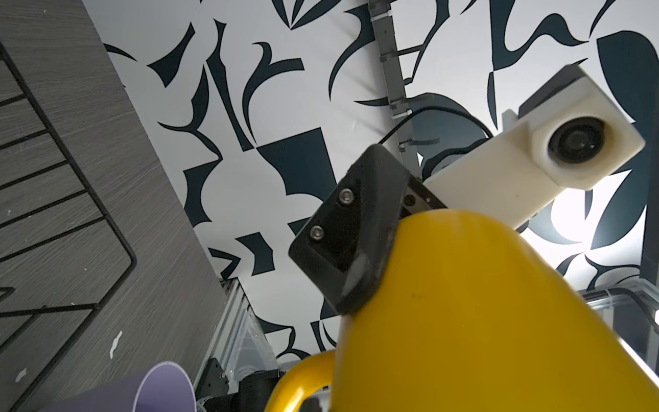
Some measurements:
Q1. How far off is point x=601, y=20 from whoever took this picture? Report lengths in mm. Answer in JSON.
A1. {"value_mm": 609}

Q2. Estimate how far from the lens point x=211, y=408 is. Report lengths in mm. Answer in JSON.
A2. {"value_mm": 500}

Q3. Now determine: point x=545, y=285 or point x=142, y=72, which is farther from the camera? Answer in JSON.
A3. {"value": "point x=142, y=72"}

Q4. Estimate the camera's range to point x=656, y=318. Report lengths in mm. Answer in JSON.
A4. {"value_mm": 695}

